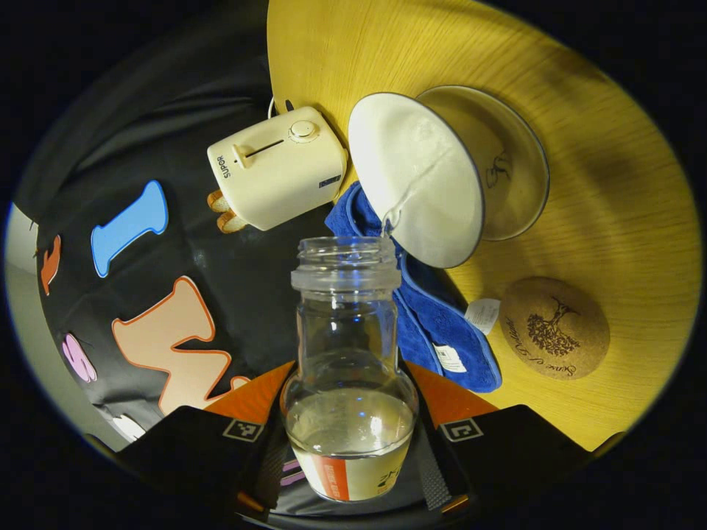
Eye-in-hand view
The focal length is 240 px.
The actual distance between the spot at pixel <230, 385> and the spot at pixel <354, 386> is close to 48cm.
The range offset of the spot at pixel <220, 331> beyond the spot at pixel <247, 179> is 17cm.
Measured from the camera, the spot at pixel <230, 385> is 40cm away.
